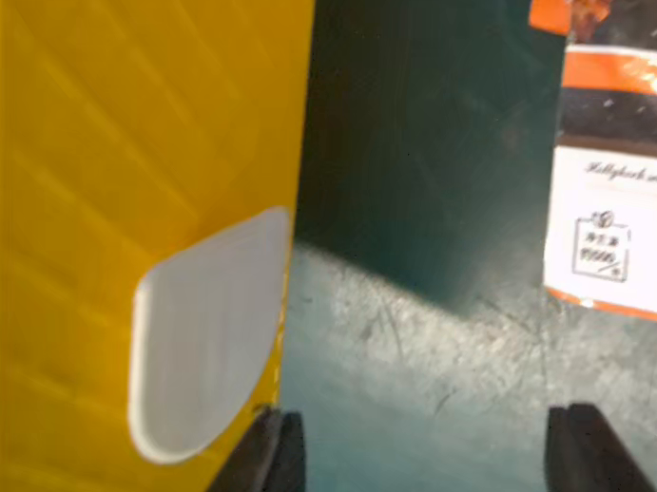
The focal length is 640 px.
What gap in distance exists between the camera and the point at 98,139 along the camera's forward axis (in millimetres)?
98

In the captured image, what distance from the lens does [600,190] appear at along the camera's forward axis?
0.172 m

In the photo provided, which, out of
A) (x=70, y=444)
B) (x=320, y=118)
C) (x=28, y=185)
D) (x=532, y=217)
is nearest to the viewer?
(x=28, y=185)

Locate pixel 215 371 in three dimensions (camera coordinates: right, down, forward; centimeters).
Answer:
(-1.9, 1.9, 12.1)

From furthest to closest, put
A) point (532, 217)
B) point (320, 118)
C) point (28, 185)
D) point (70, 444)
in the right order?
point (320, 118), point (532, 217), point (70, 444), point (28, 185)

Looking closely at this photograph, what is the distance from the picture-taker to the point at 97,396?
0.376ft

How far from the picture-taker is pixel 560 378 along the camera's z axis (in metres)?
0.204

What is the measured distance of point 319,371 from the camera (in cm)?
25.6

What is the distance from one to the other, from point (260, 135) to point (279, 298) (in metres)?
0.030

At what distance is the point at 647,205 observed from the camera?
0.548ft

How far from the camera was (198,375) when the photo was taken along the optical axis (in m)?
0.117

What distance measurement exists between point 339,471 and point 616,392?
0.366ft

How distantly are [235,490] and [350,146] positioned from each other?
150mm

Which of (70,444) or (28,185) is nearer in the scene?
(28,185)

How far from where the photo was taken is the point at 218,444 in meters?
0.144

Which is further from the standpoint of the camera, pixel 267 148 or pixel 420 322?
pixel 420 322

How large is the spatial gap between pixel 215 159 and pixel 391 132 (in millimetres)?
102

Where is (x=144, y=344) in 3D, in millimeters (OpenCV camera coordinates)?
(-27, 12, 105)

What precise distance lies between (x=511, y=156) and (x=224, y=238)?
108 mm

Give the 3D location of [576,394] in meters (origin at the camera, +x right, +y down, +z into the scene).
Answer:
(0.077, 0.041, 0.202)

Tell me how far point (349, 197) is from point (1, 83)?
15.2 centimetres

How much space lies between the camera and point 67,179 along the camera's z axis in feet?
0.314

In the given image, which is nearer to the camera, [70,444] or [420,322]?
[70,444]
